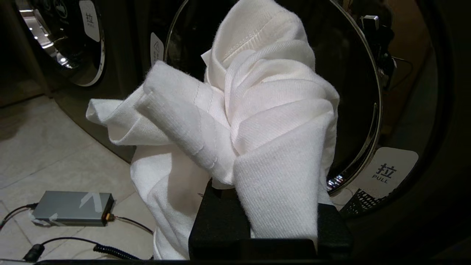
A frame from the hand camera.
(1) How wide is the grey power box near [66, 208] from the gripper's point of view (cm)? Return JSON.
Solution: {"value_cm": 10.9}
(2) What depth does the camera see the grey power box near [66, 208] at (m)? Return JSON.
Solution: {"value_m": 0.760}
